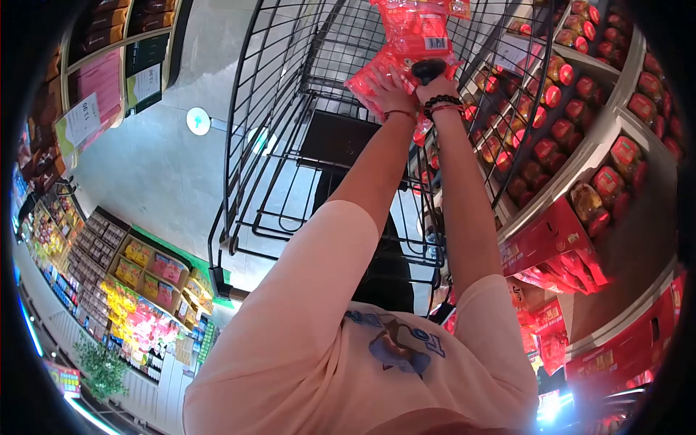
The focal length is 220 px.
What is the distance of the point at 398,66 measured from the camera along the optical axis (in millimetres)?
418

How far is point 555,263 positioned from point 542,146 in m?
0.34

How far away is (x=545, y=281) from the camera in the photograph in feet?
0.97

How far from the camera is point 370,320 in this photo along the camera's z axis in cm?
20.3

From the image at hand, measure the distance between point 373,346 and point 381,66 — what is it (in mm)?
519

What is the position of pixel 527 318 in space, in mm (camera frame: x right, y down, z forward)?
(445, 259, 398)

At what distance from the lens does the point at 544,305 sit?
397mm

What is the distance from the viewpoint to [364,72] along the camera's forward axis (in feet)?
1.43

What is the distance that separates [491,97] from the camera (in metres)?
0.66

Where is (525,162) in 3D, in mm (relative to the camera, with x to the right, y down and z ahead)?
(478, -152, 470)

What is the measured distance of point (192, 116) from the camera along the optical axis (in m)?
0.95

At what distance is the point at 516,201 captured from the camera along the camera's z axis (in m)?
0.50

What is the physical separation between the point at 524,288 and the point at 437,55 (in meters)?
0.67

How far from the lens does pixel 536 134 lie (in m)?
0.42

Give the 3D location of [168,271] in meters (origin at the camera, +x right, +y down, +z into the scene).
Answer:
(-2.249, 0.663, 1.967)
